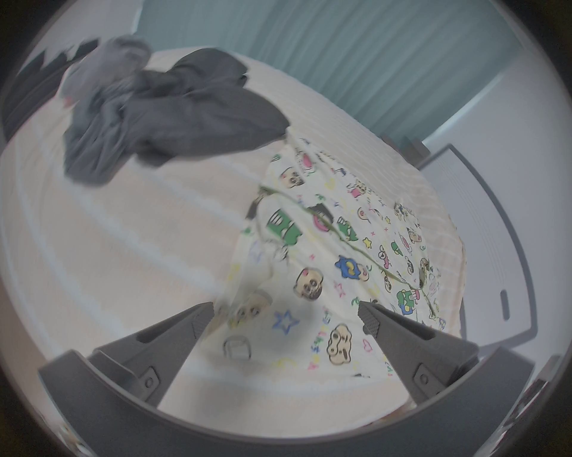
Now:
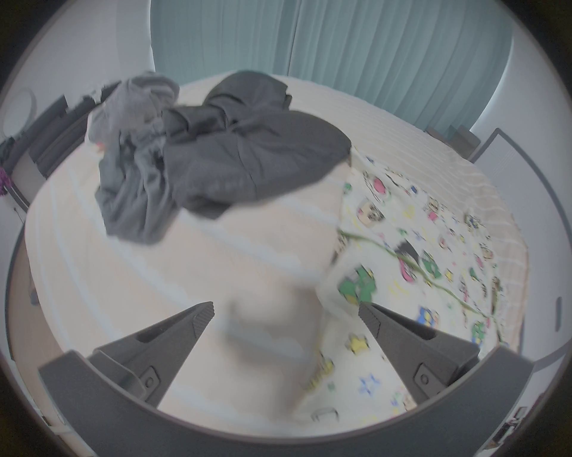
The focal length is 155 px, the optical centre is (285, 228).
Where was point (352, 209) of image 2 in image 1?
[276, 172]
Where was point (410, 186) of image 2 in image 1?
[339, 168]
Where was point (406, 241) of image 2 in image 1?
[322, 204]
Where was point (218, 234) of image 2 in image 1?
[157, 177]
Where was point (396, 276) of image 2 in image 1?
[310, 228]
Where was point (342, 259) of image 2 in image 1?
[260, 208]
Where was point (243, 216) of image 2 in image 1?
[181, 166]
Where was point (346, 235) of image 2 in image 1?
[265, 189]
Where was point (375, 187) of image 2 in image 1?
[303, 162]
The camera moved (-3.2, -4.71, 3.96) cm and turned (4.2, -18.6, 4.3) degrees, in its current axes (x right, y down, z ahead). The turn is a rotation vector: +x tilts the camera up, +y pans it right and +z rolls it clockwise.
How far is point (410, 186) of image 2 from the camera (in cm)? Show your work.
Same point in image 1: (339, 168)
Lens distortion: too large to triangulate
Estimated depth: about 26.7 cm
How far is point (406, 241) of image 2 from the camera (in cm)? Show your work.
Same point in image 1: (322, 204)
Lens distortion: too large to triangulate
Estimated depth: about 18.8 cm
